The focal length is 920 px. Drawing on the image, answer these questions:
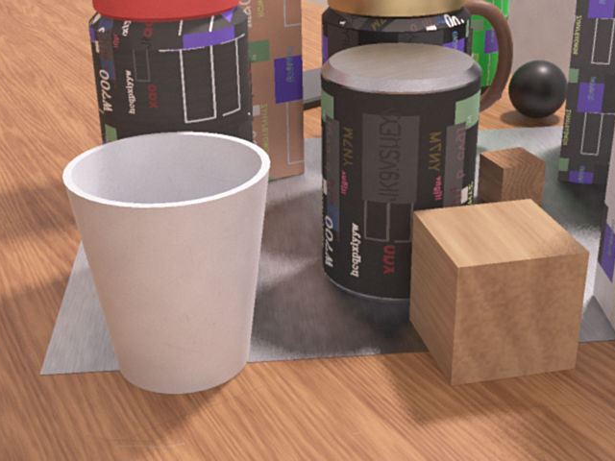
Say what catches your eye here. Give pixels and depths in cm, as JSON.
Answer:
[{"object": "cup", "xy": [173, 252], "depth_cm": 33.9}, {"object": "block", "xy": [496, 290], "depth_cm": 36.5}, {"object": "cube", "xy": [510, 176], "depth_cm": 52.7}, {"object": "can", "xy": [392, 157], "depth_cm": 40.6}]

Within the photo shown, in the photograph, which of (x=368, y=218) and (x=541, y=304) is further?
(x=368, y=218)

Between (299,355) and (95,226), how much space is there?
11.2 centimetres

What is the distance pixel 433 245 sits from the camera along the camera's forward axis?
0.38 metres

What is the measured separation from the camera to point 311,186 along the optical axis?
0.58 meters

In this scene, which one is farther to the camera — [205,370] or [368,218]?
[368,218]

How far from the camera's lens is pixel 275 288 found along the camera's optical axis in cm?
45.7

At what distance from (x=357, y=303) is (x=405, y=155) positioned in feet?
0.26

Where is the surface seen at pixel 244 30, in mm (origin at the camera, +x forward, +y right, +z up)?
(415, -28, 90)

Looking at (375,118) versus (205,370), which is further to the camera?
(375,118)

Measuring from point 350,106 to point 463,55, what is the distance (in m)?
0.07

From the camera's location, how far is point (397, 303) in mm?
441

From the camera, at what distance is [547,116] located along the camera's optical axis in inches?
26.88

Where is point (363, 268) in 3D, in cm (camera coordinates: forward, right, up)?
(43.4, 2.7, -1.8)

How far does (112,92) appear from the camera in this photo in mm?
407

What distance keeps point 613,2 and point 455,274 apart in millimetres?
247

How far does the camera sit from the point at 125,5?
0.39 metres

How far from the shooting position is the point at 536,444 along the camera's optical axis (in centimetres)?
34.6
